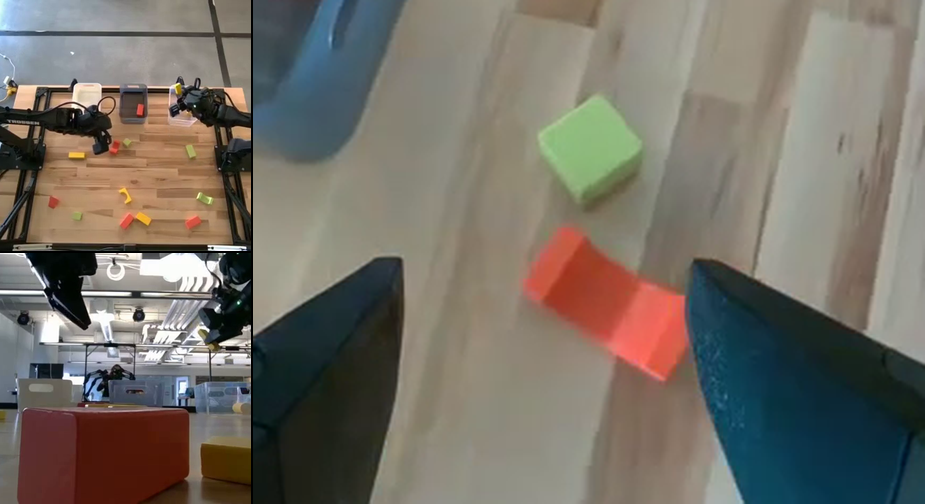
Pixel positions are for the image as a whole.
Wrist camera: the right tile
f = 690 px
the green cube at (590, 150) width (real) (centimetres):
3.3
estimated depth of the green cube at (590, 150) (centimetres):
26.6
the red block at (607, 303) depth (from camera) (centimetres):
26.3
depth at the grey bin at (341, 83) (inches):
10.8
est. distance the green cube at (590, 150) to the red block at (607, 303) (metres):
0.059
